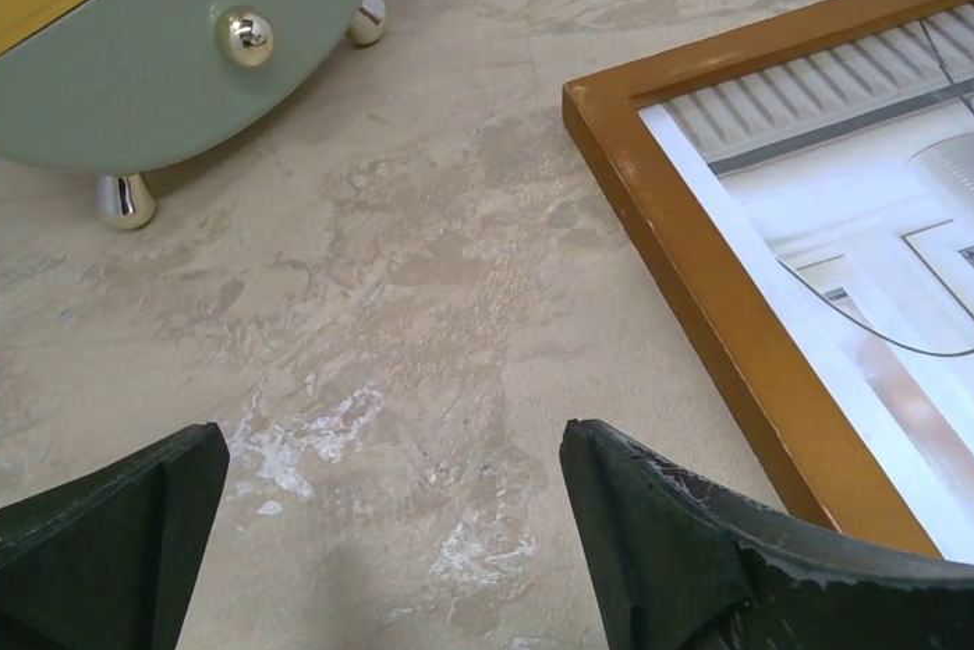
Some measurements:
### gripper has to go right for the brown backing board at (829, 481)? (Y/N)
Y

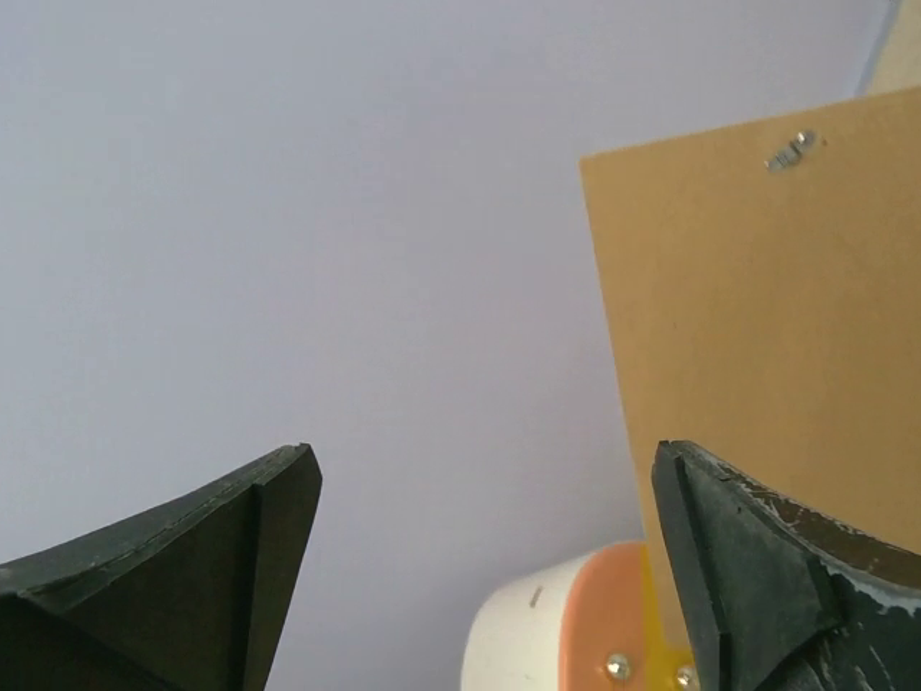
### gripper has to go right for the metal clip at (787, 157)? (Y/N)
Y

